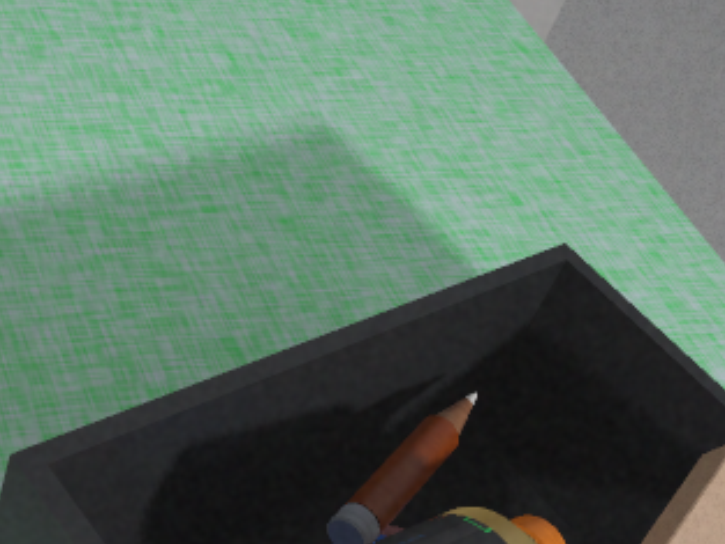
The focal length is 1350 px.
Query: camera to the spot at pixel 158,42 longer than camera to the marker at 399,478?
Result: yes
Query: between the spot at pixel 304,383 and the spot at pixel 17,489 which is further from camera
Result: the spot at pixel 304,383
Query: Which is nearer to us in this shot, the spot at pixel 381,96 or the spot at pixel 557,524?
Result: the spot at pixel 557,524
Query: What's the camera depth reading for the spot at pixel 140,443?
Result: 18.9 inches
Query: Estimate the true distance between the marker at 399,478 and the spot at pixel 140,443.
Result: 4.6 inches
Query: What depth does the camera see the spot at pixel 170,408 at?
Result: 19.0 inches
